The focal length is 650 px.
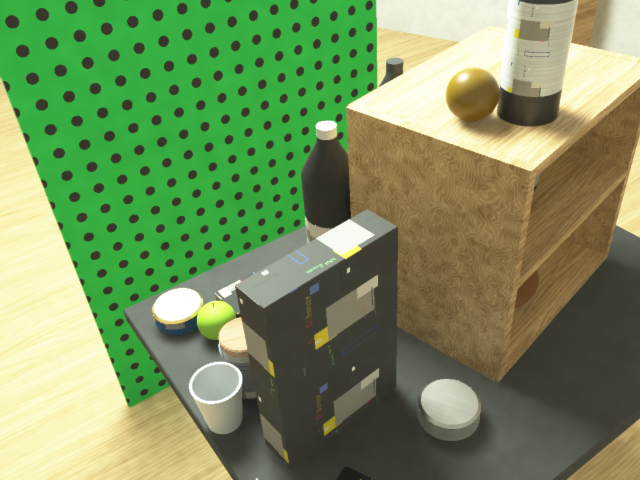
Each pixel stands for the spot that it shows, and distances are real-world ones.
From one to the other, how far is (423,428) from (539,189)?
1.333ft

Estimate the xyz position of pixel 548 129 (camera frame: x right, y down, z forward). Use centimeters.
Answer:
(28.2, -13.6, 79.7)

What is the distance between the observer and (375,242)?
2.484 feet

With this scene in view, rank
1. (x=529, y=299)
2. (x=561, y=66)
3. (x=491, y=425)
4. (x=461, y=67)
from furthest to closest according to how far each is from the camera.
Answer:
(x=529, y=299) → (x=461, y=67) → (x=491, y=425) → (x=561, y=66)

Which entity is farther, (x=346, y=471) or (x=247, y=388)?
(x=247, y=388)

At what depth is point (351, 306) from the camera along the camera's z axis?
782mm

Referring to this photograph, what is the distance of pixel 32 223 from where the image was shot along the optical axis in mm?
2457

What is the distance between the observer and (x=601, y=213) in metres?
1.098

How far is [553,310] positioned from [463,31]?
2857 millimetres

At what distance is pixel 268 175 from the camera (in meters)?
1.626

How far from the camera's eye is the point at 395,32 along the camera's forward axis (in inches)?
149.21

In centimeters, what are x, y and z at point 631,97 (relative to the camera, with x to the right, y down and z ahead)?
(46.5, -21.3, 96.6)

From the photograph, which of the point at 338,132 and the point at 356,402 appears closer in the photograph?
the point at 356,402

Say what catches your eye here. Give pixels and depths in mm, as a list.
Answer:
- cup [215,389]: 923 mm
- can [177,311]: 1060 mm

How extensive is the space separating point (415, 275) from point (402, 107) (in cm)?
24.7

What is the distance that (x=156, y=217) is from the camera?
1.493m

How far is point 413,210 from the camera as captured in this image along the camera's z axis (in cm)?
88.9

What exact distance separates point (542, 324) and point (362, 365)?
1.082 ft
